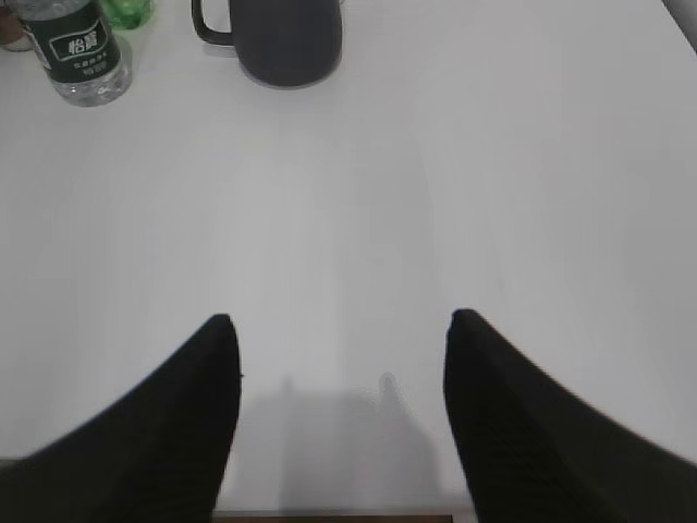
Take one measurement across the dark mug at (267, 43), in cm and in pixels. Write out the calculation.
Real size ≈ 10.7 cm
Edge pixels: (212, 43), (341, 43)
Apparent size = 341 − 212 = 129 px
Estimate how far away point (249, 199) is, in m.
0.36
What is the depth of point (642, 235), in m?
0.34
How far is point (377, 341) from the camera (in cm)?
30.6
